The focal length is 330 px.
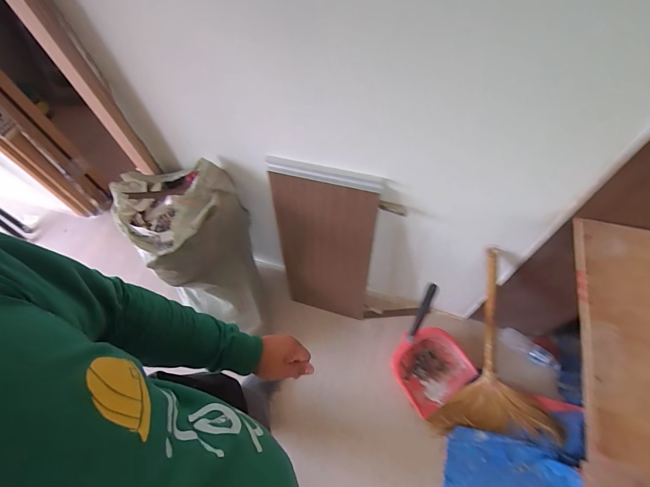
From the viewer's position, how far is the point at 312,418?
1260 millimetres

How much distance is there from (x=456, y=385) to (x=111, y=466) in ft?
4.066

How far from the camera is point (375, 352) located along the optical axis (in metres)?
1.333

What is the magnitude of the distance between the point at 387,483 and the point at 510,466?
16.20 inches

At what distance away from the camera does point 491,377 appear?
3.785ft

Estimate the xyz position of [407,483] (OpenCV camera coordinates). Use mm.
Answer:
(268, 779, 1084)

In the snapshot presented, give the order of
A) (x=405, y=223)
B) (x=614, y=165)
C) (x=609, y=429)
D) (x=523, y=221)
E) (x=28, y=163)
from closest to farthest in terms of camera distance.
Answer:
(x=609, y=429) → (x=614, y=165) → (x=523, y=221) → (x=405, y=223) → (x=28, y=163)

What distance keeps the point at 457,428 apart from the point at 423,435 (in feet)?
0.419

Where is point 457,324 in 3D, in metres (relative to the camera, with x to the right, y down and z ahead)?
(0.536, 0.324, 1.340)

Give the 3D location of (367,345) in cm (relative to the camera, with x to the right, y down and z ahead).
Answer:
(17.6, 41.4, 135.5)

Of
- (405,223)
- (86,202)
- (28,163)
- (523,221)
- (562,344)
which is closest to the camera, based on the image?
(523,221)

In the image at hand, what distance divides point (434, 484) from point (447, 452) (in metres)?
0.112

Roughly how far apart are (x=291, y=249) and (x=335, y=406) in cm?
62.8

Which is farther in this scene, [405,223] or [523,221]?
[405,223]

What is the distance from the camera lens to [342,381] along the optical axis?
4.326 ft

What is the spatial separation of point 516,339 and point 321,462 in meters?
0.851

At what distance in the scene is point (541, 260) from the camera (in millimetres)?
883

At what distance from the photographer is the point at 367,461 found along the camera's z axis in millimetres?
1142

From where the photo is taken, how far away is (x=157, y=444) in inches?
9.18

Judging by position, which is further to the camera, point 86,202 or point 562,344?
point 86,202

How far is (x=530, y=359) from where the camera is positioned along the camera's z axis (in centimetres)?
124.2

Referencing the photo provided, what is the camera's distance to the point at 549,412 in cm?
115.0

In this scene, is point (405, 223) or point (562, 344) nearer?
point (405, 223)
